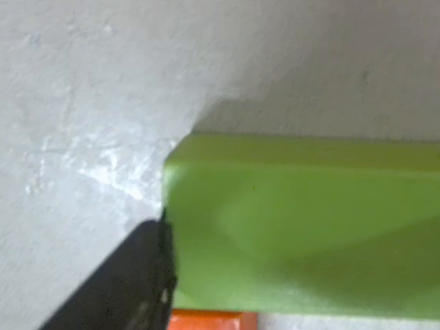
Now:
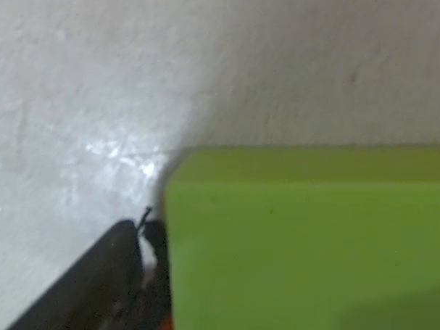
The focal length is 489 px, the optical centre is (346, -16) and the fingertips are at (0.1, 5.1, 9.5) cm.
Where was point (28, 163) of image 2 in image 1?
[72, 144]
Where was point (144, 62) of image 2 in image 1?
[181, 56]
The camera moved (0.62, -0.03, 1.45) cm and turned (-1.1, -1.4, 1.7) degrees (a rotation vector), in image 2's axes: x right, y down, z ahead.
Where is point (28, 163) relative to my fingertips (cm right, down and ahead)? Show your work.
In image 1: (72, 144)
Lens distortion: small
With the camera's turn undone = (72, 144) rotated by (1.1, 1.4, -1.7) degrees = (94, 139)
Disparity in x = 94 − 28 = 66 px
Pixels from centre = 94 − 346 = -252 px
Depth = (focal length × move right − pixels from centre × move ahead) ÷ disparity = (489 × 0.62 − (-252) × 1.45) ÷ 66 = (303.18 − (-365.4)) ÷ 66 = 668.58 ÷ 66 = 10.1 cm
Right of the camera ≈ -6.6 cm
Down from the camera ≈ 3.5 cm
From the fingertips = (right, down, depth) − fingertips = (-6.6, 3.5, 10.1) − (0.1, 5.1, 9.5) = (-6.7, -1.6, 0.6) cm
Would closing now pinch that exact spot? no
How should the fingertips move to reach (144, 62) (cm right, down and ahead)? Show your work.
In image 1: (181, 56)
Lens distortion: small
With the camera's turn undone = (181, 56) rotated by (1.1, 1.4, -1.7) degrees = (197, 51)
Disparity in x = 197 − 144 = 53 px
Pixels from centre = 197 − 346 = -149 px
Depth = (focal length × move right − pixels from centre × move ahead) ÷ disparity = (489 × 0.62 − (-149) × 1.45) ÷ 53 = (303.18 − (-216.05)) ÷ 53 = 519.23 ÷ 53 = 9.8 cm
Right of the camera = (x − centre x) × depth ÷ focal length = (144 − 346) × 9.8 ÷ 489 = -4.0 cm
Down from the camera = (y − centre y) × depth ÷ focal length = (62 − (-16)) × 9.8 ÷ 489 = 1.6 cm
From the fingertips = (right, down, depth) − fingertips = (-4.0, 1.6, 9.8) − (0.1, 5.1, 9.5) = (-4.1, -3.5, 0.3) cm
Would closing now pinch that exact spot? no
